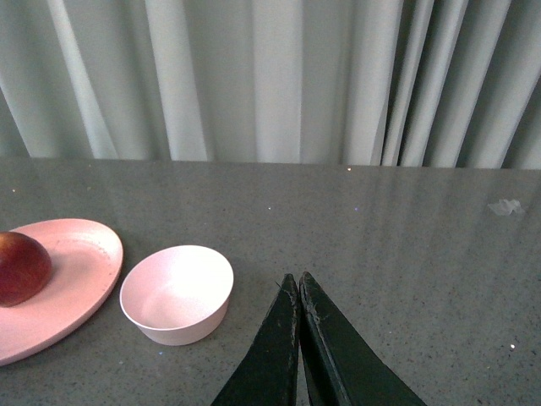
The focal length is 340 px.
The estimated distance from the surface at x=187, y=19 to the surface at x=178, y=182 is 28cm.
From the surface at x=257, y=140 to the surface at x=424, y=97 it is 32cm.
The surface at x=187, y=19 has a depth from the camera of 57cm.
